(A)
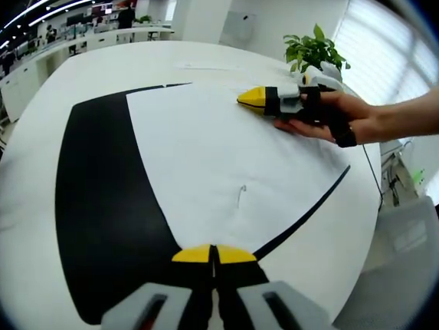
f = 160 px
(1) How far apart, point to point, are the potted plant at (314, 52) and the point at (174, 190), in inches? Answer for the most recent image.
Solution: It comes to 36.4in.
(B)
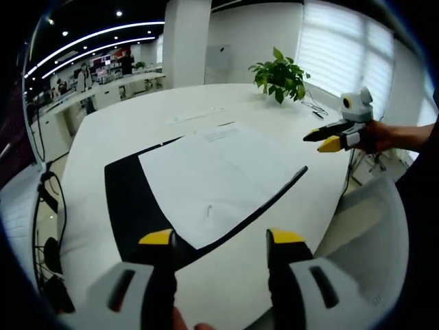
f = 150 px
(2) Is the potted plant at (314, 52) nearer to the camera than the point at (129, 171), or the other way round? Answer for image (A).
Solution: It looks like the point at (129, 171) is nearer.
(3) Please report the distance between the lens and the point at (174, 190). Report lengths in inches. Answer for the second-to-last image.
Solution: Its depth is about 5.7in.
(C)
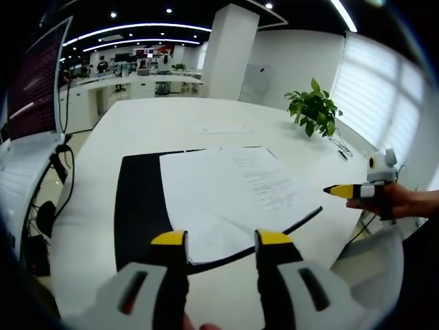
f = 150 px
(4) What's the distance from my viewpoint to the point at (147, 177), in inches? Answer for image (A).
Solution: Roughly 5.8in.
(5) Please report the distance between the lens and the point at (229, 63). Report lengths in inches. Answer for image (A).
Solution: The camera is 20.2in from the point at (229, 63).
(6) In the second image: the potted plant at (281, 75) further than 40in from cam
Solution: No.
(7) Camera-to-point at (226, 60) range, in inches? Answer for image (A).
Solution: Estimated at 21.3in.
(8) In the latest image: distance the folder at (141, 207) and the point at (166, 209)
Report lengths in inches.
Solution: Just about 2.1in.
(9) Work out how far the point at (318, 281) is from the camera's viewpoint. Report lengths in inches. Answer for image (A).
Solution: I'd say 4.5in.
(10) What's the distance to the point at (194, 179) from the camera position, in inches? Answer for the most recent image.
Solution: I'd estimate 13.0in.
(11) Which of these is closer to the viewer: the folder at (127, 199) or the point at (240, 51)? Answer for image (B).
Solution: Closer: the folder at (127, 199)
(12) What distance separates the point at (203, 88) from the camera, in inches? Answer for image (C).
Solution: Close to 107.8in.
